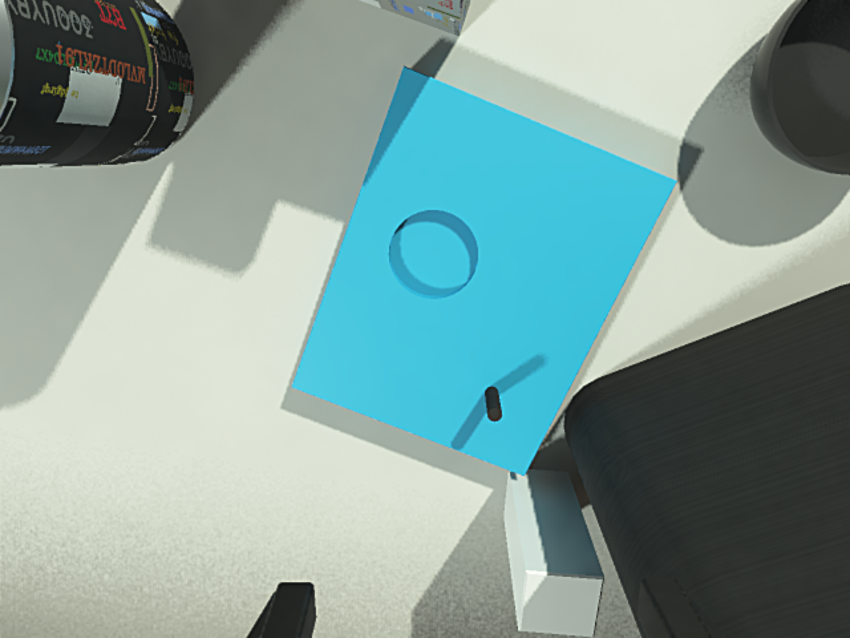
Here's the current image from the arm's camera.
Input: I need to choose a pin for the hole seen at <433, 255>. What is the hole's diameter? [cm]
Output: about 3.9 centimeters
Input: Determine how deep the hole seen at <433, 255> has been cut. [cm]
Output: about 0.5 centimeters
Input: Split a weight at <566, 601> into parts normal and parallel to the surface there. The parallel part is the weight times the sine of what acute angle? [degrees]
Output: about 0 degrees
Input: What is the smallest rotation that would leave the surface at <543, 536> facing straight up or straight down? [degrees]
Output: about 90 degrees
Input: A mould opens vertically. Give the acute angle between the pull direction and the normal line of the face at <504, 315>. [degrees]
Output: about 0 degrees
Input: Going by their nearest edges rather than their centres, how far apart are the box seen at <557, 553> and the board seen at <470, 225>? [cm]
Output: about 0.5 centimeters
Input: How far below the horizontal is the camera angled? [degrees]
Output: about 73 degrees
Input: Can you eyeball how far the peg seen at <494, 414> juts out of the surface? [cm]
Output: about 2.3 centimeters
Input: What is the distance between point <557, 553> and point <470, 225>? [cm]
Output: about 13.9 centimeters
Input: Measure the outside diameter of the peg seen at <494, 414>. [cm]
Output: about 0.6 centimeters
